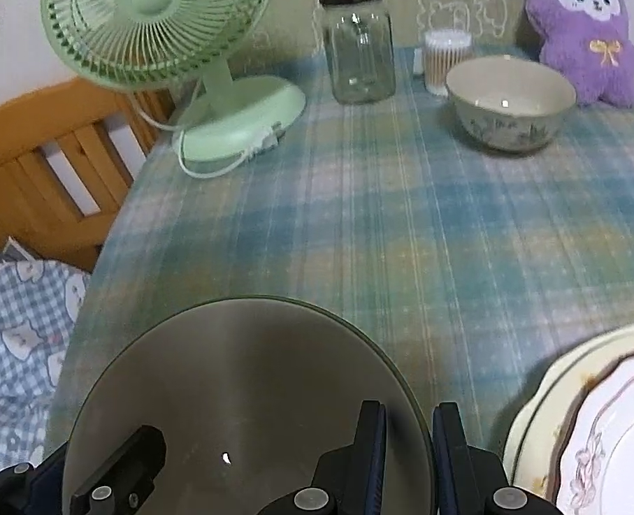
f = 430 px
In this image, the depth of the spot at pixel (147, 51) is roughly 33.4 centimetres.
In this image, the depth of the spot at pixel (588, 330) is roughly 24.9 centimetres.
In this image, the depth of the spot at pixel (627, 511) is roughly 15.0 centimetres.
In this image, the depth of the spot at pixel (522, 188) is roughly 34.9 centimetres.
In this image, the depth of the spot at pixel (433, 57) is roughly 43.9 centimetres.
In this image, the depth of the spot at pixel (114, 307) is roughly 36.1 centimetres.
